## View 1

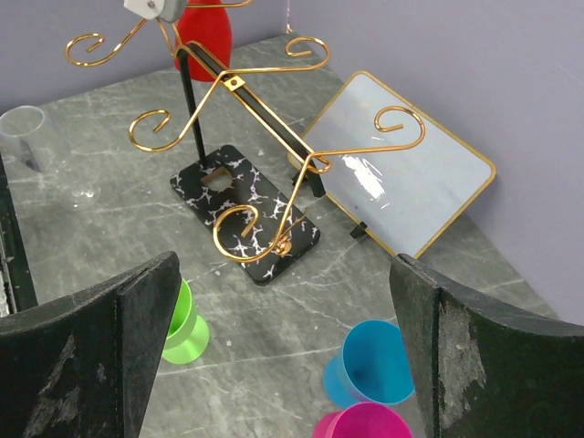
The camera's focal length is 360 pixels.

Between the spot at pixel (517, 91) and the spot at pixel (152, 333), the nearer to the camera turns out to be the spot at pixel (152, 333).
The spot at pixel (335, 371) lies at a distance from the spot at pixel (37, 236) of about 522 mm.
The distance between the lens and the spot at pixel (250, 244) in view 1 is 586 mm.
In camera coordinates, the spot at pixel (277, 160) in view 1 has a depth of 703 mm.
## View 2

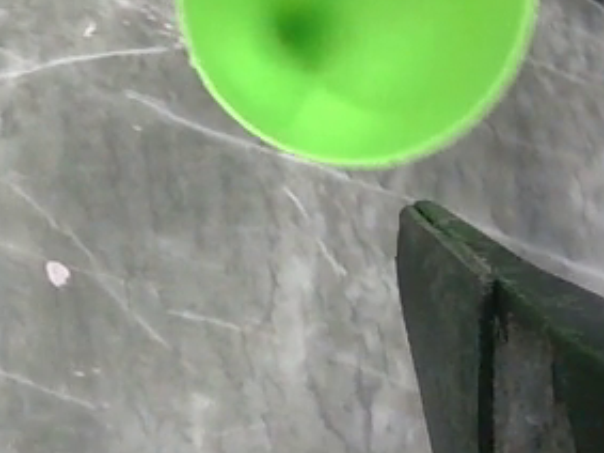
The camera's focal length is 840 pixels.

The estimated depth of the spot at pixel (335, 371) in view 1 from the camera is 491 mm.
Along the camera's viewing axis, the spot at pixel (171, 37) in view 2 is 342 mm out.
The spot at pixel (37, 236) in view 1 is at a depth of 585 mm.
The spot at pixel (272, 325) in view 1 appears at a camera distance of 541 mm.
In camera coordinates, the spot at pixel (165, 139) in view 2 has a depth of 347 mm.
